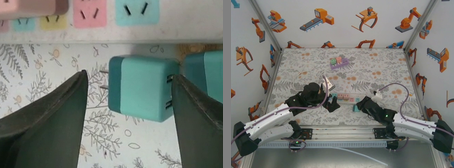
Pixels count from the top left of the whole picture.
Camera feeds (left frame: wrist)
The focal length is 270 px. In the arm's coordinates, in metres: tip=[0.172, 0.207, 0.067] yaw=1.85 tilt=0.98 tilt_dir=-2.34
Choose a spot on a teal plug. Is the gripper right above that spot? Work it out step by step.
Teal plug: pixel (141, 89)
Spot straight below the gripper: (158, 73)
Error right in the image ≈ -0.013 m
Error up in the image ≈ -0.011 m
Image right, in the arm's axes = (cos(yaw), sin(yaw)) = (cos(1.85), sin(1.85)) = (-0.276, 0.961)
Image up, in the arm's axes = (-sin(yaw), cos(yaw)) = (-0.961, -0.276)
Move = error right × image right + error up × image up = -0.013 × (-0.276, 0.961) + (-0.011) × (-0.961, -0.276) = (0.014, -0.009) m
Target = tip + move = (0.172, 0.207) + (0.014, -0.009) = (0.186, 0.198) m
Length of the move = √(0.014² + (-0.009)²) = 0.017 m
Lined up (within 0.02 m)? 0.017 < 0.02, so yes
